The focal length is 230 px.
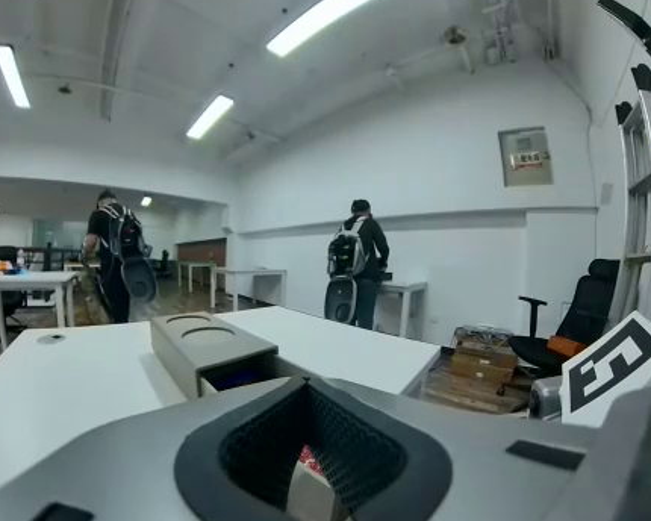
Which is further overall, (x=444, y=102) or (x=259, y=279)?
(x=259, y=279)

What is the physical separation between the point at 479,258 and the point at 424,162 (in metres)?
1.12

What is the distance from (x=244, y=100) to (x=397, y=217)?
2.71 metres

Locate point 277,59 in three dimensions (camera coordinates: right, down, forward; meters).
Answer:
(-0.508, -2.383, 2.171)

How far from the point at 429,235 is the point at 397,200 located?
0.52m

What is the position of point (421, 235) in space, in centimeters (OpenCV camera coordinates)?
(102.5, -26.7, 237.2)

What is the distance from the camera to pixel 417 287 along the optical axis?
216.1cm

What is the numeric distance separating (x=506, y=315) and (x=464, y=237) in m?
0.85

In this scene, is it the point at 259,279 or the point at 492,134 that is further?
the point at 259,279

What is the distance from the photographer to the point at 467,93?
1906 millimetres

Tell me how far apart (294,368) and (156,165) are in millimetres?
4677

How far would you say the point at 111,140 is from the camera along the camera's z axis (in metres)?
2.66

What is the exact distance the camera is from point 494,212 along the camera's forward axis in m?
1.91

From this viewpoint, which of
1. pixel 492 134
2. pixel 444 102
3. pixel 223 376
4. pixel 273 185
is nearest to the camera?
pixel 223 376

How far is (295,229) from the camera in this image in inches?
139.80

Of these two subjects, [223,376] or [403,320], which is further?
[403,320]

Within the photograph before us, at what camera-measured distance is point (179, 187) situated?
3718 mm

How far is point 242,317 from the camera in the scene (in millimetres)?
661

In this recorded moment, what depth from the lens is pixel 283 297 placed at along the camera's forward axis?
3.70 meters

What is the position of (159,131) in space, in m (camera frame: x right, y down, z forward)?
(-2.978, -2.421, 3.256)

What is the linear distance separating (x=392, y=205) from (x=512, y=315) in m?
1.65

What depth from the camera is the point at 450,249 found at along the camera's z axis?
2184mm

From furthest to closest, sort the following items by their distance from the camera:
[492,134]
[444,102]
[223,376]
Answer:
1. [444,102]
2. [492,134]
3. [223,376]
